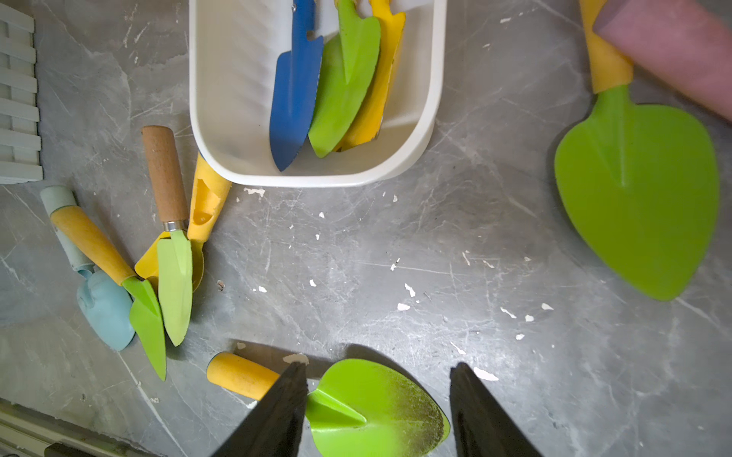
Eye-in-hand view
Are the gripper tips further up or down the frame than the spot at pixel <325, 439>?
up
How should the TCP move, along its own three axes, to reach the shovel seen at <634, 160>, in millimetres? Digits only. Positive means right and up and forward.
(153, 54, 89)
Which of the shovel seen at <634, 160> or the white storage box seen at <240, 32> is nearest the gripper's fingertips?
shovel
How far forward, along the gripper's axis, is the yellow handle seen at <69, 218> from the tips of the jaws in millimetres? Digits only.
191
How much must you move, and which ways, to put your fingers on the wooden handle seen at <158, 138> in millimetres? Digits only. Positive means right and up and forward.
(-189, 54, 172)
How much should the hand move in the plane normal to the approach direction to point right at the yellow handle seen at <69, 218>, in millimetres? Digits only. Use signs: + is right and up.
(-330, -27)
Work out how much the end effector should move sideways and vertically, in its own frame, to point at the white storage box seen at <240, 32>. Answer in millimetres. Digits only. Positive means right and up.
(-101, 126)
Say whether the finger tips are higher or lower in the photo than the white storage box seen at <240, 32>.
lower
